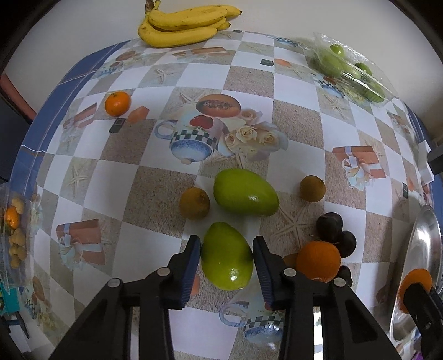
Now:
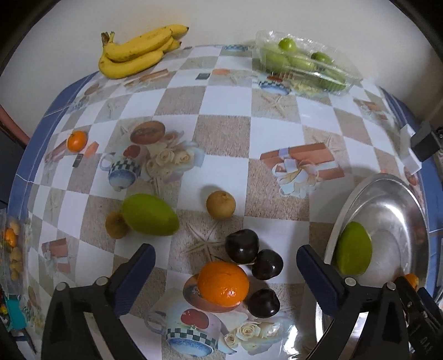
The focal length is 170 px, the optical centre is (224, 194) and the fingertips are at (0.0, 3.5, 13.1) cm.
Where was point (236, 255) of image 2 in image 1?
[327, 235]
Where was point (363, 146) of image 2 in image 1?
[395, 154]
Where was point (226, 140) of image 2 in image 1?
[303, 129]
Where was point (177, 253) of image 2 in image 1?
[267, 235]
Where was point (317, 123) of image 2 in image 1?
[366, 129]
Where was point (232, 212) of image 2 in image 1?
[322, 196]
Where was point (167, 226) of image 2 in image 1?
[271, 205]
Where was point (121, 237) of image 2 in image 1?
[202, 218]
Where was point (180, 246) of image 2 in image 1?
[270, 228]
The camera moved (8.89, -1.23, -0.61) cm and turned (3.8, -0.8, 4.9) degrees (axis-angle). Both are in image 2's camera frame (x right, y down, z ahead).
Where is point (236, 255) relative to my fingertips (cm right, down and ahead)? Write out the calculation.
Same point in image 1: (327, 235)
Lens distortion: too large to triangulate
Depth by eye: about 12.9 cm
Right of the camera: about 0.9 cm
Down from the camera: about 4.8 cm
From the fingertips = (right, down, depth) - fingertips = (0.9, 4.8, 12.9) - (0.0, 3.5, 13.1) = (0.9, 1.3, -0.2) cm
Would the fingertips close on that exact spot? maybe
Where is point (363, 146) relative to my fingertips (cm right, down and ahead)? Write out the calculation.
Same point in image 1: (395, 154)
Lens distortion: too large to triangulate
Depth by eye: about 18.2 cm
Right of the camera: about 20.7 cm
Down from the camera: about -7.2 cm
From the fingertips = (right, down, depth) - fingertips = (20.7, -7.2, 18.2) - (0.0, 3.5, 13.1) = (20.7, -10.7, 5.1) cm
Would the fingertips close on that exact spot? no
